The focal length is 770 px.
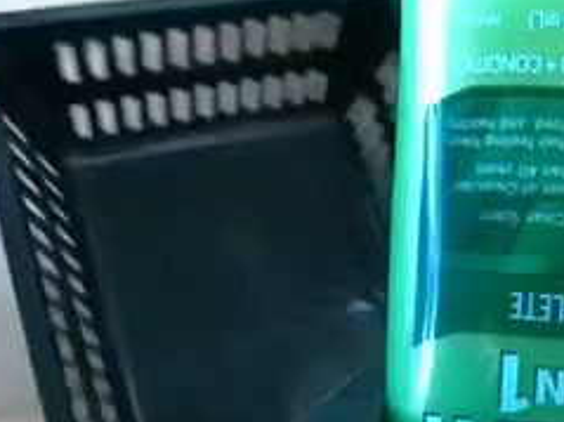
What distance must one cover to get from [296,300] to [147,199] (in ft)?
0.175

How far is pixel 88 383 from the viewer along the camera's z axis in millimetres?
200

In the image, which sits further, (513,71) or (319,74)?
(319,74)

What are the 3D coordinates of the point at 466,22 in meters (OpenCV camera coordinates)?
(0.020, -0.020, 0.081)

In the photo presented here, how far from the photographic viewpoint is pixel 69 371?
19.9 centimetres

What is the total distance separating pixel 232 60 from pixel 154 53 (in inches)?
0.90

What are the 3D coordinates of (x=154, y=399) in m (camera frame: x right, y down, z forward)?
(-0.034, 0.053, 0.218)

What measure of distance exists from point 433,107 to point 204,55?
0.143 metres

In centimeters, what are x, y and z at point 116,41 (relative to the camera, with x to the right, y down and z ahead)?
(-3.9, -4.1, 20.3)

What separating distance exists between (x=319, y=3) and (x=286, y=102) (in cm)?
4.5

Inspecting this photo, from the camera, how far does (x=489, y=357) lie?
77 millimetres

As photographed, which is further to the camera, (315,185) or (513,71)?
(315,185)

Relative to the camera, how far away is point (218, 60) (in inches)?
8.71

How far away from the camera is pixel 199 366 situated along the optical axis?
22.4 cm

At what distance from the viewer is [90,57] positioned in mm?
205

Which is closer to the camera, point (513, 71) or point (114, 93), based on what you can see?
point (513, 71)

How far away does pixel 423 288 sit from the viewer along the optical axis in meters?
0.082

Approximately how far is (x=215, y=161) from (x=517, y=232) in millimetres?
178

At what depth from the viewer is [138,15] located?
0.198 metres

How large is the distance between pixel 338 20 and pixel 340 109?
0.041 m

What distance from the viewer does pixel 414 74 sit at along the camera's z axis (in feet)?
0.282
